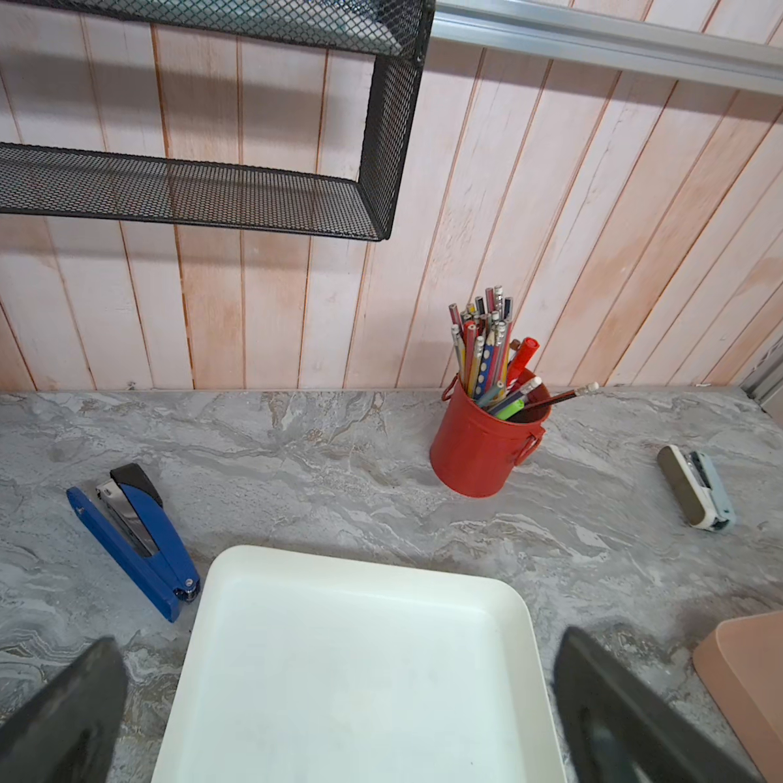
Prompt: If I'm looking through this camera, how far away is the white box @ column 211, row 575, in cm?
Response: 35.0 cm or so.

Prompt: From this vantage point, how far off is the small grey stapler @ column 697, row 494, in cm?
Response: The depth is 48.9 cm.

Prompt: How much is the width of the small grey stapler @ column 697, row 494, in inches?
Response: About 2.2 in, judging by the image.

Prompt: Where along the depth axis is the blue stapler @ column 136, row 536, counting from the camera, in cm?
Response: Roughly 38.3 cm.

